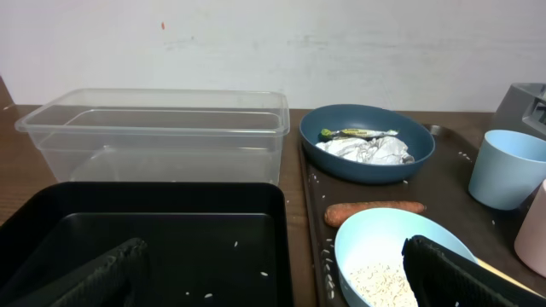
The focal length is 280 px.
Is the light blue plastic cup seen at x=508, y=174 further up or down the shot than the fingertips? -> up
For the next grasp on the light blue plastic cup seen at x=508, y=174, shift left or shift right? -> right
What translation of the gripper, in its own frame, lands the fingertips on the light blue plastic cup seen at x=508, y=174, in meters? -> 0.273 to the right / 0.090 down / 0.207 forward
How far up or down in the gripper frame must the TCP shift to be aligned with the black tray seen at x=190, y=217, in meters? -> 0.141 down
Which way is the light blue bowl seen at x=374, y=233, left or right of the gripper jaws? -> right
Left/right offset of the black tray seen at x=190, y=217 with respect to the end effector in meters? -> 0.100 to the left
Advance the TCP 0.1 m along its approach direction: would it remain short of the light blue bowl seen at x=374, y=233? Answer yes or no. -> yes
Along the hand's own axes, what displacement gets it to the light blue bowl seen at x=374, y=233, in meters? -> 0.096 to the right / 0.114 down / 0.135 forward
